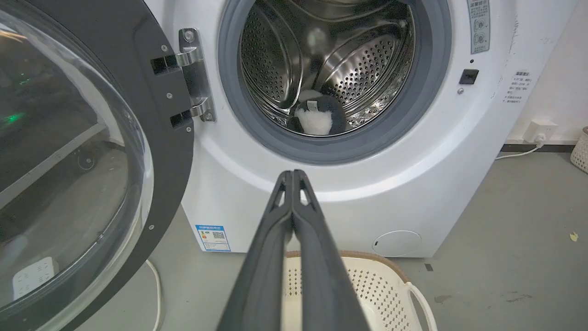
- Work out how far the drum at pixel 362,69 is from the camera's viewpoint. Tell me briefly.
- 69.6 cm from the camera.
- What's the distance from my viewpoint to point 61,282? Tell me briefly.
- Its depth is about 24.7 cm.
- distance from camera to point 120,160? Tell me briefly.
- Around 27.2 cm.
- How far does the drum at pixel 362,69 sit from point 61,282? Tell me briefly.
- I'd say 79.1 cm.
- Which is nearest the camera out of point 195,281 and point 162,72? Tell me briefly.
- point 162,72
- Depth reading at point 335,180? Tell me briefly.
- It's about 45.4 cm away.
